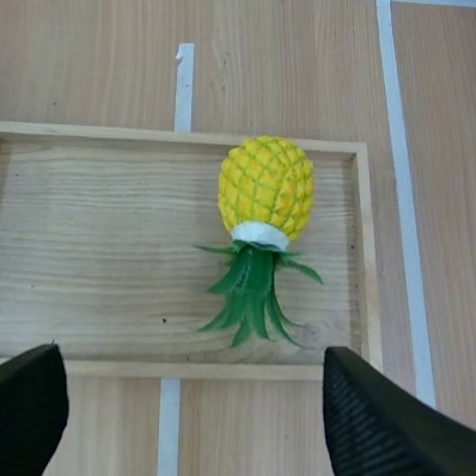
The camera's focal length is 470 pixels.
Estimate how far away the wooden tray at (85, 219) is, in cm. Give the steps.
Real size ≈ 15.8 cm
Edge pixels: (157, 375), (164, 131)
Size in the image = √((164 − 157)² + (375 − 131)²) = 244 px
Distance from the camera = focal length × real size ÷ size in the image = 470 × 15.8 ÷ 244 = 30.4 cm
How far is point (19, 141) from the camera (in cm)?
31.4
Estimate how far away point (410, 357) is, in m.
0.307
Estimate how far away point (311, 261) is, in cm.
31.2
